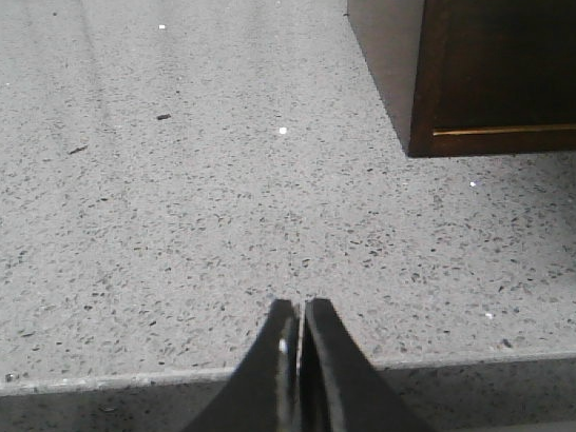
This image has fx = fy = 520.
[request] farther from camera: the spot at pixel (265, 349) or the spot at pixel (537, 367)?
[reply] the spot at pixel (537, 367)
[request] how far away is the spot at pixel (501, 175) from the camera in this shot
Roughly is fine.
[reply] about 25cm
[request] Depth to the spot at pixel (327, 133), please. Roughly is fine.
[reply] about 29cm
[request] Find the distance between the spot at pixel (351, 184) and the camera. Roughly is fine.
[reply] about 25cm
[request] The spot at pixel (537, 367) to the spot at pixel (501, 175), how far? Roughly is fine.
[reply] about 11cm
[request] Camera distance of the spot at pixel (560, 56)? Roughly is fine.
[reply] about 23cm
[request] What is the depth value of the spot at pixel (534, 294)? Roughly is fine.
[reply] about 19cm
